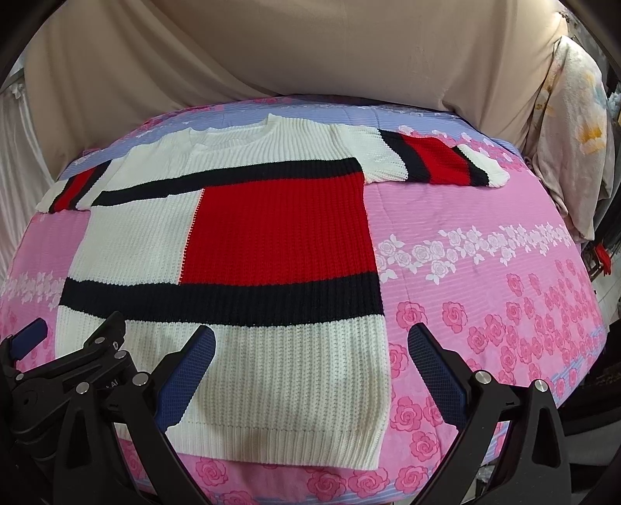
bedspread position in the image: (485, 272)
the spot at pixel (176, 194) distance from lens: 32.2 cm
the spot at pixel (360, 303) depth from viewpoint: 24.3 cm
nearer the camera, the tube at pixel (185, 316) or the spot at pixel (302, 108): not in frame
